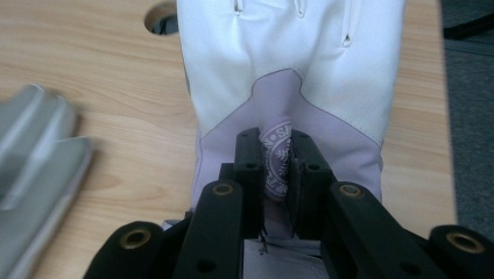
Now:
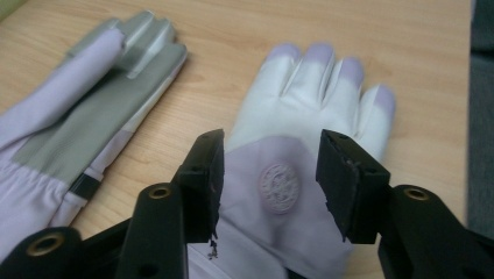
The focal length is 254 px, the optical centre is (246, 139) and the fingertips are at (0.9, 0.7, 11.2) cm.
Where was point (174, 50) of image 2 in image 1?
[71, 152]
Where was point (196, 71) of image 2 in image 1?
[110, 169]
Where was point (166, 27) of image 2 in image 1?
[61, 109]
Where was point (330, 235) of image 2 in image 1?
out of view
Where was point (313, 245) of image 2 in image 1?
out of view
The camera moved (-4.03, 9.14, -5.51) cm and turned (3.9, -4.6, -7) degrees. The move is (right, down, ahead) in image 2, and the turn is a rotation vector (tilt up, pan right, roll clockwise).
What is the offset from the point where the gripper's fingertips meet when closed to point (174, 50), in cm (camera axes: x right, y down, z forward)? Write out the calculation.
In image 1: (71, 152)
Lens distortion: small
With the camera's turn undone = (71, 152) rotated by (-3.9, 4.6, 7) degrees = (98, 149)
Disparity in y = 149 - 50 = 99 px
Pixels from centre = 149 - 139 = 10 px
Depth = (focal length * move down - pixels from centre * move ahead) / disparity = (254 * 9.14 - 10 * (-5.51)) / 99 = (2321.56 - (-55.1)) / 99 = 2376.66 / 99 = 24.0 cm
Right of the camera = (x - centre x) * depth / focal length = (174 - 246) * 24.0 / 254 = -6.8 cm
Down from the camera = (y - centre y) * depth / focal length = (50 - 139) * 24.0 / 254 = -8.4 cm
Offset = (right, down, depth) - fingertips = (-6.8, -8.4, 24.0) - (0.9, 0.7, 11.2) = (-7.7, -9.1, 12.8) cm
Would closing now pinch that exact spot? no
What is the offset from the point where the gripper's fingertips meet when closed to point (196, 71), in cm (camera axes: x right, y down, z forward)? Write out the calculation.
In image 1: (110, 169)
Lens distortion: small
With the camera's turn undone = (110, 169) rotated by (-3.9, 4.6, 7) degrees = (131, 170)
Disparity in y = 170 - 71 = 99 px
Pixels from centre = 170 - 139 = 31 px
Depth = (focal length * move down - pixels from centre * move ahead) / disparity = (254 * 9.14 - 31 * (-5.51)) / 99 = (2321.56 - (-170.81)) / 99 = 2492.37 / 99 = 25.2 cm
Right of the camera = (x - centre x) * depth / focal length = (196 - 246) * 25.2 / 254 = -5.0 cm
Down from the camera = (y - centre y) * depth / focal length = (71 - 139) * 25.2 / 254 = -6.7 cm
Offset = (right, down, depth) - fingertips = (-5.0, -6.7, 25.2) - (0.9, 0.7, 11.2) = (-5.9, -7.4, 14.0) cm
Would closing now pinch that exact spot? no
